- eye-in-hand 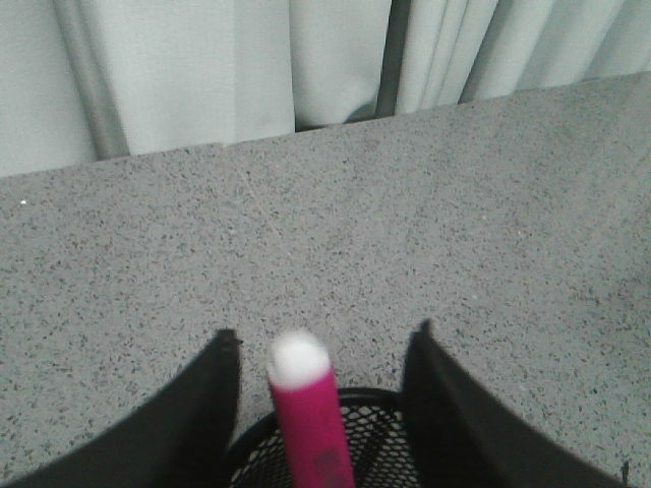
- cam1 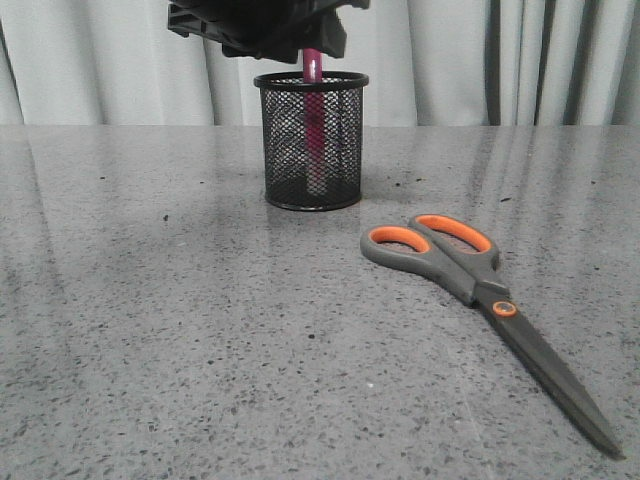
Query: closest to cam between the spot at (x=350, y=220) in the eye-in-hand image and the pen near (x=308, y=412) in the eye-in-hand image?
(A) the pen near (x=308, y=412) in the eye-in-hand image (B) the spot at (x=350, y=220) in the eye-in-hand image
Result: A
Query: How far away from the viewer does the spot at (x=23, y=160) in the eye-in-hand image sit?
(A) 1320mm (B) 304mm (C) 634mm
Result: B
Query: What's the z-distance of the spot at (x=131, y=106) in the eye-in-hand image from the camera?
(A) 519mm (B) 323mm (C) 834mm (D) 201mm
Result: B
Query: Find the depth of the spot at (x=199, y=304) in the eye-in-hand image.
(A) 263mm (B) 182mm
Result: A
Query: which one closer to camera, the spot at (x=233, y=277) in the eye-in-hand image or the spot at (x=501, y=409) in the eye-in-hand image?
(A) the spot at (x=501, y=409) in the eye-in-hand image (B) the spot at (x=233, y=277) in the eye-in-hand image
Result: A
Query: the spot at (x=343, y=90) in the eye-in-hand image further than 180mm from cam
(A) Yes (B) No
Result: A
